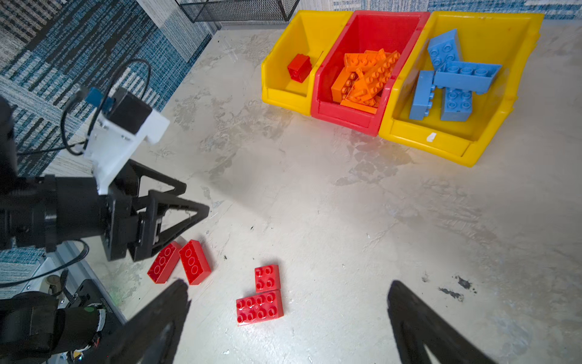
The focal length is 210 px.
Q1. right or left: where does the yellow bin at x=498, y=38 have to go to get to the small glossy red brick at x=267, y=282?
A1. left

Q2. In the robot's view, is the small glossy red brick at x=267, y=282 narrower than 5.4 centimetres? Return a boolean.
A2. True

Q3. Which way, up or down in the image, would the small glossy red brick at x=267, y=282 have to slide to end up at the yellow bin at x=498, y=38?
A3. up

